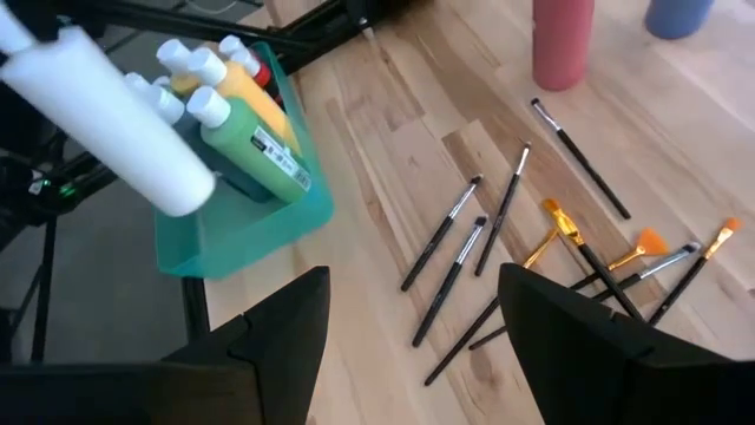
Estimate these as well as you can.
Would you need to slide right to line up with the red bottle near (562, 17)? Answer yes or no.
yes
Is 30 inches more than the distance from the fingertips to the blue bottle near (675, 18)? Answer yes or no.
yes
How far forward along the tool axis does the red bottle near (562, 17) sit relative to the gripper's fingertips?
0.253 meters
